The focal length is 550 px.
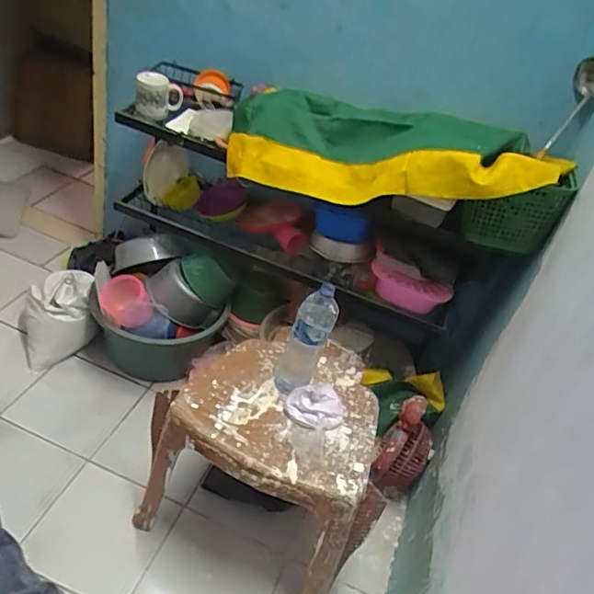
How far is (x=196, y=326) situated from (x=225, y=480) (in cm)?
47.5

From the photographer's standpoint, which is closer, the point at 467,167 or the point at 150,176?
the point at 467,167

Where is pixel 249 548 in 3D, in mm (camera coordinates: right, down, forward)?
(-130, 691, 1504)

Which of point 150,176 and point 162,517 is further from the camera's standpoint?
point 150,176

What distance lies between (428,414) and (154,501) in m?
0.886

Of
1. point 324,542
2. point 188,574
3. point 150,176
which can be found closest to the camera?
point 324,542

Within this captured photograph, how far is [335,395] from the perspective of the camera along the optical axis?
4.516 feet

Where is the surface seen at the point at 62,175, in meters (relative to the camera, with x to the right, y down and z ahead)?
(-1.084, -0.562, 2.523)

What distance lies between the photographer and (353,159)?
57.44 inches

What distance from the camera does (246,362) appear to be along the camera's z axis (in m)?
1.439

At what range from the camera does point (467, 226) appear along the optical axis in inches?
56.27

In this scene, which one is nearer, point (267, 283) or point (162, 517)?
point (162, 517)

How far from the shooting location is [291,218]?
180.4 centimetres

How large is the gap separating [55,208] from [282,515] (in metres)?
1.650

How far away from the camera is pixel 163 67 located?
164.5 cm

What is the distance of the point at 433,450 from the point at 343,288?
1.827 feet

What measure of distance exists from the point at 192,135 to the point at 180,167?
0.326 metres

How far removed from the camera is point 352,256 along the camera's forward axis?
162.4 centimetres

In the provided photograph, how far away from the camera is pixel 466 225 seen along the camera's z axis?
1.425m

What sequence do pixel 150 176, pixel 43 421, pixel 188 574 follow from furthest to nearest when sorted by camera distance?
pixel 150 176 > pixel 43 421 > pixel 188 574

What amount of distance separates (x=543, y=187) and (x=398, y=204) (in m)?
0.351

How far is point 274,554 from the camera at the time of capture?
4.921ft

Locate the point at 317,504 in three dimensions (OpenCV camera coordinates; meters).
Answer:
(0.042, 0.425, 1.122)
